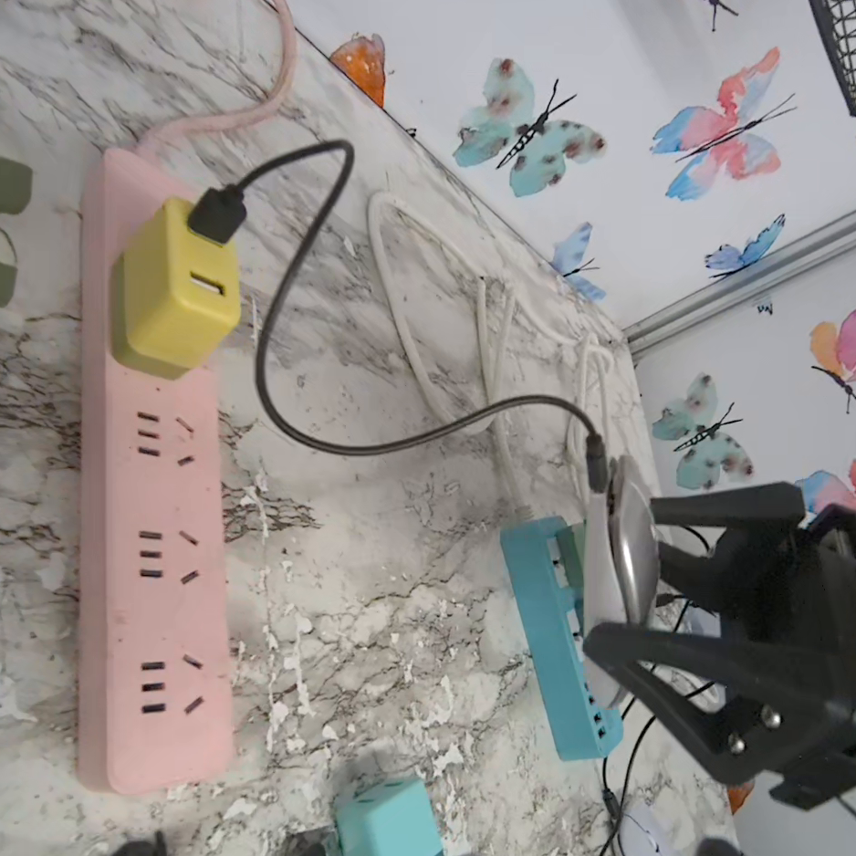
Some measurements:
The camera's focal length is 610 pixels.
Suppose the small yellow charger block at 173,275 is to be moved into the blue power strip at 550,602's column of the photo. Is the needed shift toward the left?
no

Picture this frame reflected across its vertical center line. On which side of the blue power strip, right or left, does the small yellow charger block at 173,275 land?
right

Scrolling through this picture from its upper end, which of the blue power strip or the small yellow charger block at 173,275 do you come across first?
the small yellow charger block

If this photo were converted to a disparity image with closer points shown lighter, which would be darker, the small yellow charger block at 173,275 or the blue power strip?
the blue power strip

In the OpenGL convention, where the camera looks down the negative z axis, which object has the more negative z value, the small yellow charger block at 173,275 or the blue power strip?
the blue power strip

